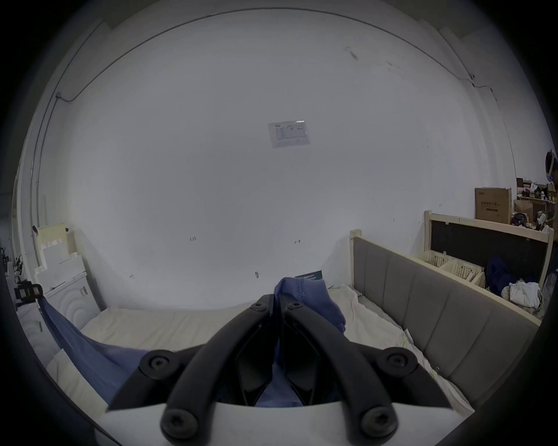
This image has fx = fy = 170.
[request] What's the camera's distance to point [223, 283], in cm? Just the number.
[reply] 95.0
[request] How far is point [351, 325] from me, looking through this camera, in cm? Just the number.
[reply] 58.7
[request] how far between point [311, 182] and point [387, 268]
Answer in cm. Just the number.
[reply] 61.6
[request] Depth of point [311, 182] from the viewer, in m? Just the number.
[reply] 0.935
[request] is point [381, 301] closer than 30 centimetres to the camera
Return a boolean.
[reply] false
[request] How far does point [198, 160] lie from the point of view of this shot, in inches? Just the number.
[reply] 33.6
